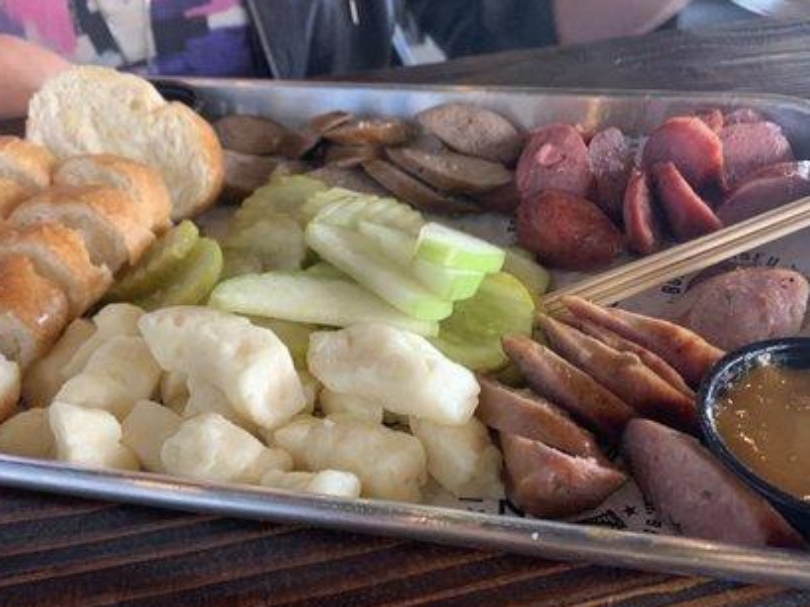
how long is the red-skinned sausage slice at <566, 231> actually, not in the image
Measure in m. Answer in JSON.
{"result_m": 0.038}
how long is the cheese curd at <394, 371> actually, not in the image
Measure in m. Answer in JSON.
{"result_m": 0.051}
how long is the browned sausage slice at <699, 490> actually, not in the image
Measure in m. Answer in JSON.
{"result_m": 0.056}
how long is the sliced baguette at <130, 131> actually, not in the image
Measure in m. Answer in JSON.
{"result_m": 0.076}
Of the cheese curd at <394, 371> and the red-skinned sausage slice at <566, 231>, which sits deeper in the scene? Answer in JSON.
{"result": "red-skinned sausage slice"}
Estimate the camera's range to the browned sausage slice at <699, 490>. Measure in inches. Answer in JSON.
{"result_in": 16.6}
